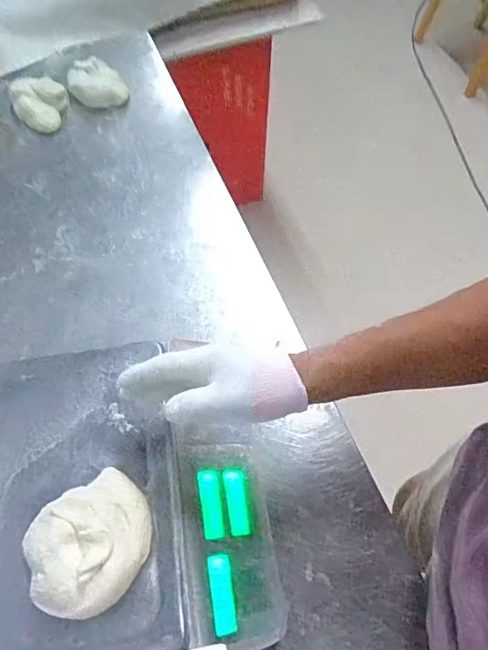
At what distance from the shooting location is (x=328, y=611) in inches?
20.61

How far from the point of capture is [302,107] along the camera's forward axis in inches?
63.69

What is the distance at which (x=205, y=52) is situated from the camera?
4.240ft

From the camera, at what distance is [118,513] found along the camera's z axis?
0.430 meters

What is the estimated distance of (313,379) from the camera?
1.308 feet

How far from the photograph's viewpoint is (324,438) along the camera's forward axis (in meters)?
0.610

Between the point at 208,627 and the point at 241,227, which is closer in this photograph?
the point at 208,627

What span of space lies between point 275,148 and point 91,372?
4.622 ft

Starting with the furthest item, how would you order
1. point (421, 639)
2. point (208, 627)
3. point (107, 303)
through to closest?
point (107, 303) → point (421, 639) → point (208, 627)

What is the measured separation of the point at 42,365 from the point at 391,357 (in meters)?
0.384

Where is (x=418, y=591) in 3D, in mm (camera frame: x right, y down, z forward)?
(195, 298, 528)

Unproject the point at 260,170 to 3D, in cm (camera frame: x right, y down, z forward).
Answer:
(6.3, -59.9, 183.6)

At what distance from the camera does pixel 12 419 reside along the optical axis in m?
0.514

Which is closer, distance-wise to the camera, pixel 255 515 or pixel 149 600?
pixel 149 600

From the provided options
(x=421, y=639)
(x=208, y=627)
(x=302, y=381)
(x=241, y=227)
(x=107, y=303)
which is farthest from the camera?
(x=241, y=227)

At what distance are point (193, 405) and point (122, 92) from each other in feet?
2.587

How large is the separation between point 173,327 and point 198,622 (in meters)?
0.368

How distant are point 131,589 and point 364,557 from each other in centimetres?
26.7

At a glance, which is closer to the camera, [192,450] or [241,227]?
[192,450]

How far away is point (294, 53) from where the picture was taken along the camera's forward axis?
1385 millimetres

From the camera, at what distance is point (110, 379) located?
526 millimetres

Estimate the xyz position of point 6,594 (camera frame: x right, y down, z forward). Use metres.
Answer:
(-0.219, 0.248, 0.436)

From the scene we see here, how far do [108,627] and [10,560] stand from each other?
114mm
